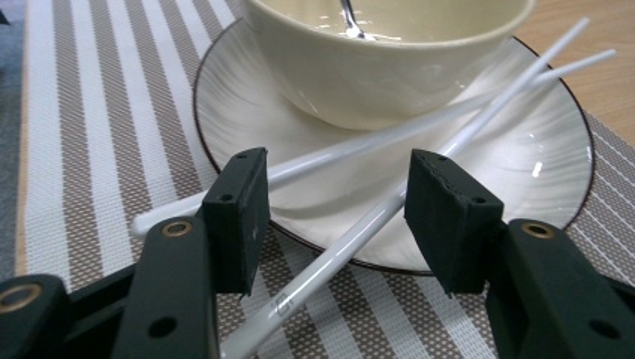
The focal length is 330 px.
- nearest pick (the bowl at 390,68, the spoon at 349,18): bowl
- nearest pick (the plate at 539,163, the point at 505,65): plate at 539,163
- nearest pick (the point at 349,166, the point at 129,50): point at 349,166
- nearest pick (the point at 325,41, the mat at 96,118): point at 325,41
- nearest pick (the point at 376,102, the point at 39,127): point at 376,102
